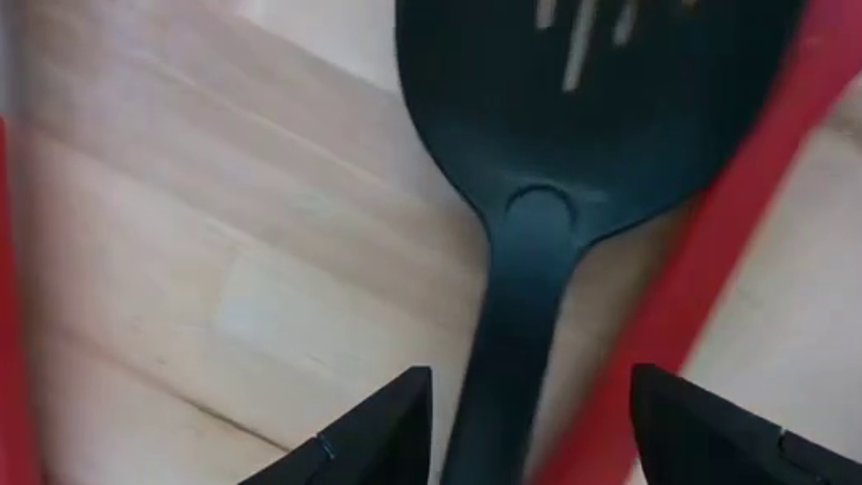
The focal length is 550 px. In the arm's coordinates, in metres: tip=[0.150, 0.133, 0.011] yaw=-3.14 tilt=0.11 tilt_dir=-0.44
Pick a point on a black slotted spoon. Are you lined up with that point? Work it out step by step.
Black slotted spoon: at (536, 253)
Where the gripper would land: (544, 374)
Offset right in the picture ≈ -0.002 m
Offset up in the picture ≈ 0.026 m
Picture right, in the arm's axes = (cos(yaw), sin(yaw)) = (cos(-3.14), sin(-3.14)) = (-1.000, -0.002)
Picture up, in the arm's axes = (-sin(yaw), cos(yaw)) = (0.002, -1.000)
Move = offset right × picture right + offset up × picture up = -0.002 × (-1.000, -0.002) + 0.026 × (0.002, -1.000) = (0.002, -0.026) m
Target = tip + move = (0.150, 0.133) + (0.002, -0.026) = (0.152, 0.107) m
Length of the move = √(0.002² + (-0.026)²) = 0.026 m
Lined up (within 0.02 m)? 0.026 ≥ 0.02, so no
